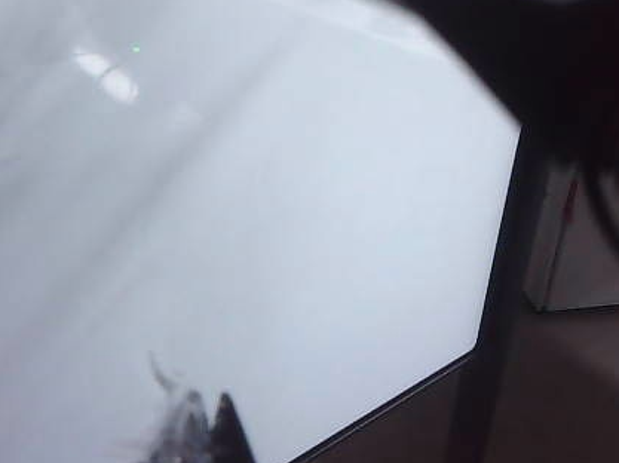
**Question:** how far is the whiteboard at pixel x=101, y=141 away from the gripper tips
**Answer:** Approximately 28.0 cm.

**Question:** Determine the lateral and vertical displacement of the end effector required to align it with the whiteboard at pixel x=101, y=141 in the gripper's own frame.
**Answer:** Left 8.4 cm / down 9.1 cm.

